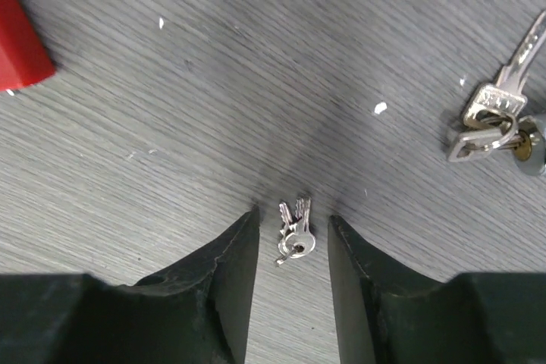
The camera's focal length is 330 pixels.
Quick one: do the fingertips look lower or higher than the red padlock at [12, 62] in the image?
Lower.
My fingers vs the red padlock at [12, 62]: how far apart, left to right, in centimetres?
8.4 cm to the left.
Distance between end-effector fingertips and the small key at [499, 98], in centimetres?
9.4 cm.
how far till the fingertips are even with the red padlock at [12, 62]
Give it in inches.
0.4 in.
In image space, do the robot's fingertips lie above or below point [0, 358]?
Above.
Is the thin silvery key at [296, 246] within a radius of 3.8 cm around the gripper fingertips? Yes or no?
Yes.
